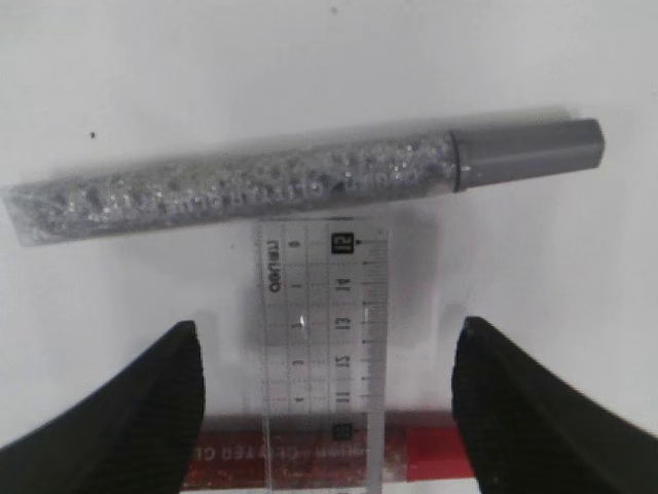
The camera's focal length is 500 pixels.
- the silver glue stick seen at 258,185, width
Give it in inches. Number only.
= 0.5
- How long is it, the silver glue stick seen at 258,185? Give it in inches. Number only.
= 5.1
- At what distance from the camera does the red glue stick seen at 309,457 appear? Give it in inches. Number only.
= 5.2
